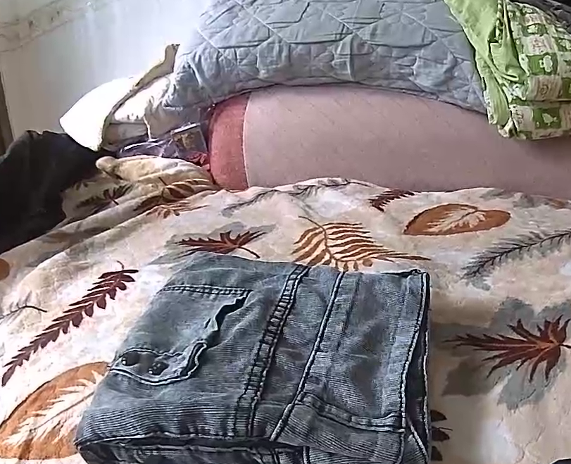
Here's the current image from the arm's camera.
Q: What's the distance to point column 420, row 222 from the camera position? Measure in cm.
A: ~55.8 cm
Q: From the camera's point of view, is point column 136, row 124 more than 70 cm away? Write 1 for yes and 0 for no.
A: 1
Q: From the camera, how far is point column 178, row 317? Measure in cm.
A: ~34.0 cm
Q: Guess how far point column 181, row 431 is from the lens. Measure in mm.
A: ~214 mm
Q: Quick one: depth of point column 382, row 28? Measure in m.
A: ~0.658 m
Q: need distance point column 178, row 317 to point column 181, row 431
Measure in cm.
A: ~13.5 cm
